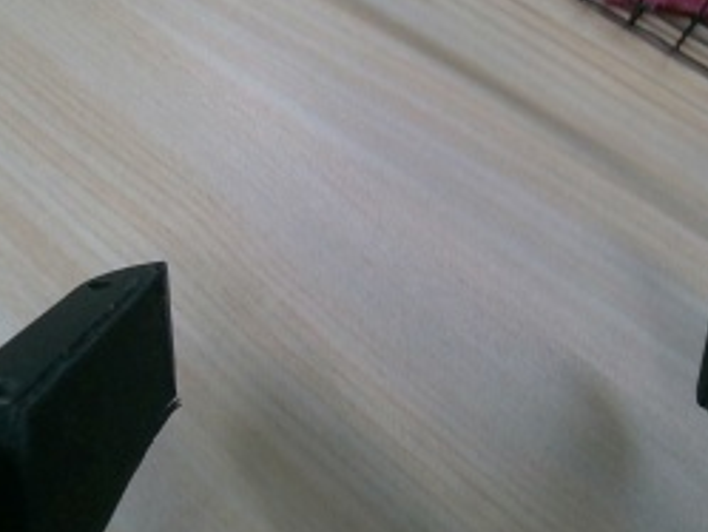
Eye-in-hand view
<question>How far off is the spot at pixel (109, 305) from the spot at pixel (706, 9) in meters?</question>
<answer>Roughly 0.152 m</answer>
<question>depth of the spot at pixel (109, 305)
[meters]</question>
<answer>Roughly 0.075 m</answer>
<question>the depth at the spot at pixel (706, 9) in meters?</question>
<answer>Roughly 0.146 m</answer>
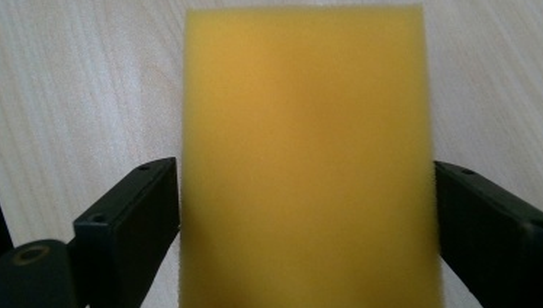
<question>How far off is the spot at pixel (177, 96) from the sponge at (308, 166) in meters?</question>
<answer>Roughly 0.062 m</answer>
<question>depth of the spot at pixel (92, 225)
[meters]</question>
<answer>Roughly 0.059 m</answer>
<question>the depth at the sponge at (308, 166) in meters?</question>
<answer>Roughly 0.086 m</answer>
